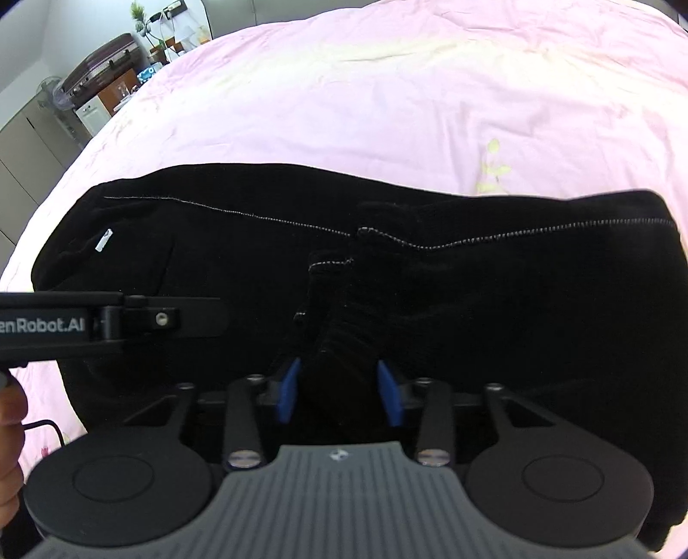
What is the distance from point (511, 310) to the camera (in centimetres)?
14.6

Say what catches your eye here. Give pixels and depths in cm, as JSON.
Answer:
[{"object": "black pants", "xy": [495, 301], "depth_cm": 14.9}]

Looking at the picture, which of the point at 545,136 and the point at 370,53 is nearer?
the point at 545,136

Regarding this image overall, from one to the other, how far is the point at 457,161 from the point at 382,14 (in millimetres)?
653

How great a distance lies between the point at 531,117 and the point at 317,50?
0.468m

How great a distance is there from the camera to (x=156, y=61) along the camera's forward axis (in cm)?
134.4

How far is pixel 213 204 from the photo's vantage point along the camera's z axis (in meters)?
0.289

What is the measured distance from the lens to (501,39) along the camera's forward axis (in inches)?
16.50

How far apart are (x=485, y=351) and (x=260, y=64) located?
727 millimetres

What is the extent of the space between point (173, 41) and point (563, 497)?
2.139 meters

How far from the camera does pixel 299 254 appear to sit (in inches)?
9.52

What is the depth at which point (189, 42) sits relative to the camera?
123.2cm

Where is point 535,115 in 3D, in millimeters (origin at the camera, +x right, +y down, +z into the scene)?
(226, -201, 282)

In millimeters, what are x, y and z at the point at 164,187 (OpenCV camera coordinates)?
(-204, -116, 317)

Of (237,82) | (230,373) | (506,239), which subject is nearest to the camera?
(506,239)

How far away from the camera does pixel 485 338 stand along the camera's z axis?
0.148 m

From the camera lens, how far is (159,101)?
0.707 metres

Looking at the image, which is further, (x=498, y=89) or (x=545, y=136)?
(x=498, y=89)
